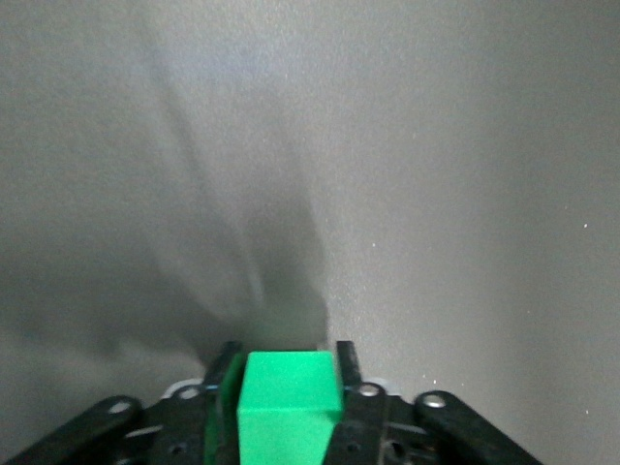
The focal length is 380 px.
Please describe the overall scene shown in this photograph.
A black robotic gripper at the bottom of the view holds a bright green block between its jaws. Behind it is a plain grey surface with soft shadows and a few tiny bright specks. No other distinct objects are visible.
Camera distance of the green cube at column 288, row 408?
From where the picture was taken, the green cube at column 288, row 408 is about 12.5 centimeters away.
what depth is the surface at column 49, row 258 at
The z-distance from the camera to the surface at column 49, row 258 is 13.9 centimeters.
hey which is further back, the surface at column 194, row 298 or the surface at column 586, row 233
Of the surface at column 194, row 298 and the surface at column 586, row 233, the camera is farther from the surface at column 586, row 233.
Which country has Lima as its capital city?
Peru
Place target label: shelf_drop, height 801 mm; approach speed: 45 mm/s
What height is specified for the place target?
The specified height for the place target is 801 mm.
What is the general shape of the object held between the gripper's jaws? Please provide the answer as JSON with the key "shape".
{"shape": "cube"}
